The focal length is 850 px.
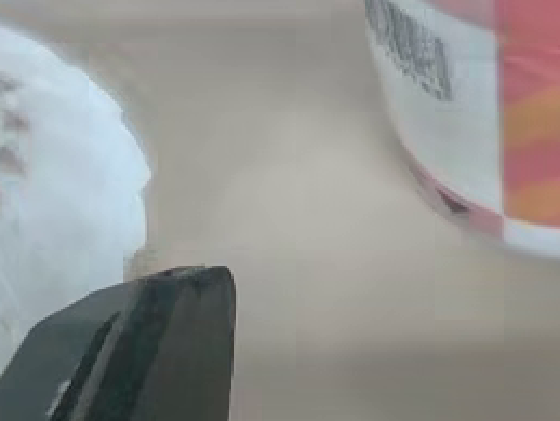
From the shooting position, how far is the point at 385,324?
0.403 feet

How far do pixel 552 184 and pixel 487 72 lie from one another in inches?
0.95

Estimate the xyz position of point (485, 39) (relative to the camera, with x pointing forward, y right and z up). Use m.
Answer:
(0.089, 0.022, 0.018)

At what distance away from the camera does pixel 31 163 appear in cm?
13.8

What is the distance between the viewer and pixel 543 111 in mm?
96

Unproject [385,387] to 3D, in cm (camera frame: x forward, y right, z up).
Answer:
(11.7, 1.5, -2.5)

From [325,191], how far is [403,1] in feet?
0.16

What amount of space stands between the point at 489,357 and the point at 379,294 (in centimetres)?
1.9

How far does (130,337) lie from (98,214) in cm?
6.6

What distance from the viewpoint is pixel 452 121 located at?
10.7cm

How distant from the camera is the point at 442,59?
3.78 inches

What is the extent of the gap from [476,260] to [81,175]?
0.06 metres

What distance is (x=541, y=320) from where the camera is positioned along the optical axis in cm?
11.8

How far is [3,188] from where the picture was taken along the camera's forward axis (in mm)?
138

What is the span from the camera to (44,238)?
0.14 m

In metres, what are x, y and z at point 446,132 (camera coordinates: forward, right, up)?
(0.110, 0.022, 0.010)

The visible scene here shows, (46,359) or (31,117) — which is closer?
(46,359)

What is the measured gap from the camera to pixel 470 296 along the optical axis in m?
0.12

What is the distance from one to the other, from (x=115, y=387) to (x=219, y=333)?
0.03 m
